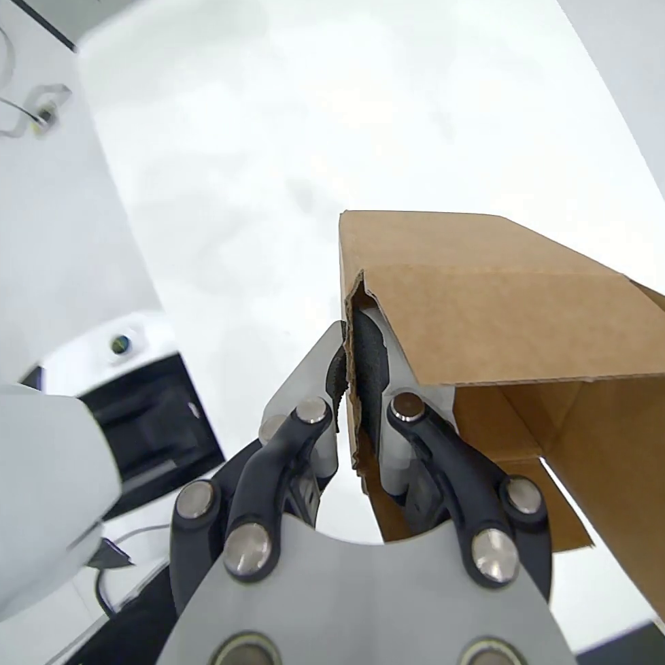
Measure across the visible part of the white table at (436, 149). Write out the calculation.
Physical span ≈ 60.0 cm
Opposite edges: (137, 238), (610, 98)
Apparent span = √((610 − 137)² + (238 − 98)²) = 493 px
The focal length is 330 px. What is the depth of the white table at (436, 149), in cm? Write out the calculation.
Depth = focal length × physical span ÷ apparent span = 330 × 60.0 ÷ 493 = 40.2 cm
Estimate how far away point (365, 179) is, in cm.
38.4
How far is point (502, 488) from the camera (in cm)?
7.0
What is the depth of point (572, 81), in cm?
36.4
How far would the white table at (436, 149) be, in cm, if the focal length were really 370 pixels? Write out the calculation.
Depth = focal length × physical span ÷ apparent span = 370 × 60.0 ÷ 493 = 45.0 cm
